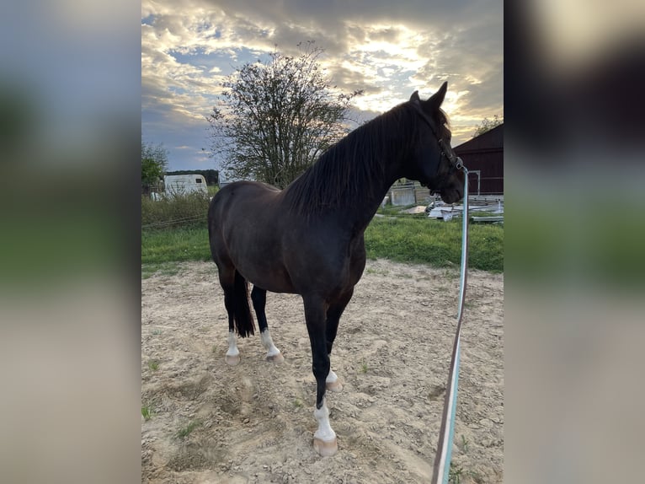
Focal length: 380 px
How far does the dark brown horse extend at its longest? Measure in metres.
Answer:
2.15 metres.
